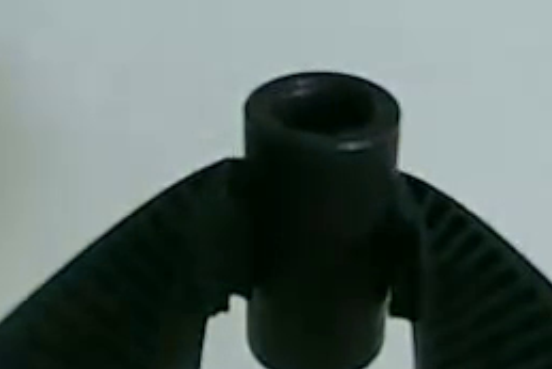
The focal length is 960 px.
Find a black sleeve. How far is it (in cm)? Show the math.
Location: (320, 188)
Edges: (249, 232), (408, 221)
Size in the image = √((408 − 249)² + (232 − 221)²) = 159 px
Actual size ≈ 2.1 cm
Distance = focal length × actual size / size in the image = 960 × 2.1 / 159 = 12.7 cm
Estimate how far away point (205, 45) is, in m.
0.20
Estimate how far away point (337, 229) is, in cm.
12.2
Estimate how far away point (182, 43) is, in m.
0.20
